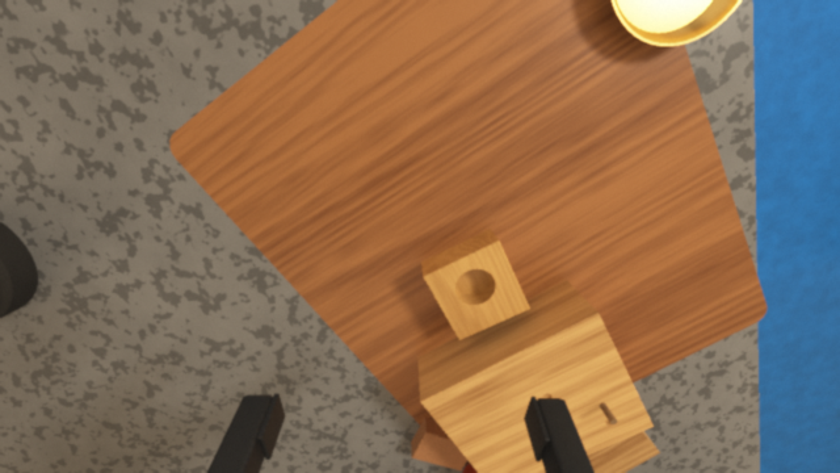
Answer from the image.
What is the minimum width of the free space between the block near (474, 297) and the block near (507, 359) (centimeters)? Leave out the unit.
1.0
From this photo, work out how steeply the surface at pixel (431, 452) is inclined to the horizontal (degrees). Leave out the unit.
0
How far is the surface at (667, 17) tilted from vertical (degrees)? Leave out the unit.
90
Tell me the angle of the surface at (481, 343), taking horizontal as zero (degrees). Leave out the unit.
90
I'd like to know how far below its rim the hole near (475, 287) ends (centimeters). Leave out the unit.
1.5
